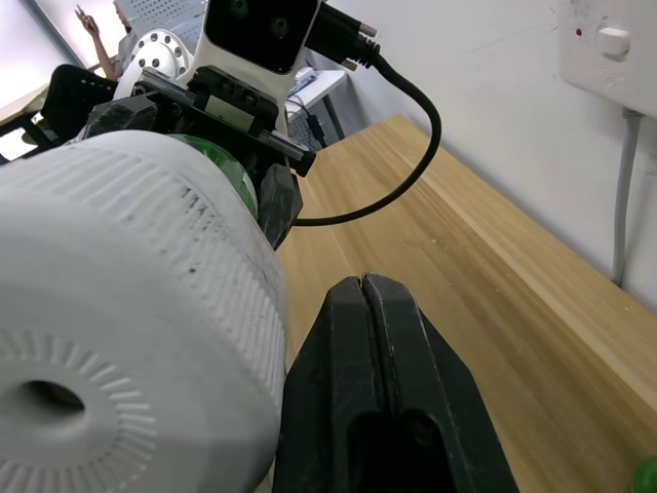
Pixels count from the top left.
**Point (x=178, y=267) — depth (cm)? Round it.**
Around 7 cm.

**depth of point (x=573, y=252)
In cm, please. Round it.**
Maybe 37 cm.

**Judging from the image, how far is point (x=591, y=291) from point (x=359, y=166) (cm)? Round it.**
Looks like 35 cm.

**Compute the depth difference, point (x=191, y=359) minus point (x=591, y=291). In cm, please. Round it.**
That's about -27 cm.

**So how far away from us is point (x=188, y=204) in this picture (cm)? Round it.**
Depth: 8 cm.

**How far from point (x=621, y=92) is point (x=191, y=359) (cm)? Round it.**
Around 25 cm, point to point.

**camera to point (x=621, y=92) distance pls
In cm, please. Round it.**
21 cm.

